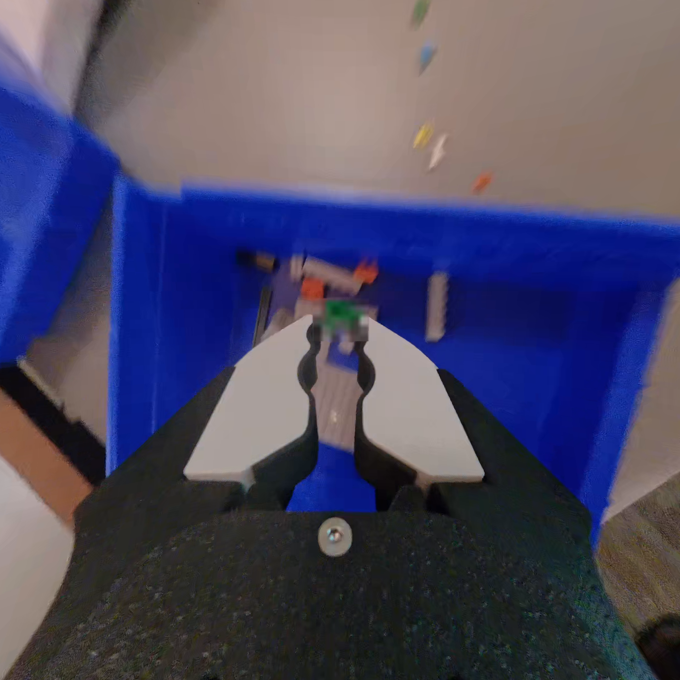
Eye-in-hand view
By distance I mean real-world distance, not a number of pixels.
distance from the point at x=262, y=479 to the point at x=247, y=225 is roughly 0.150 m
In camera coordinates, the point at x=300, y=220 has a depth of 0.152 m.
The distance between the lens and the point at x=247, y=225 is 0.170 m.
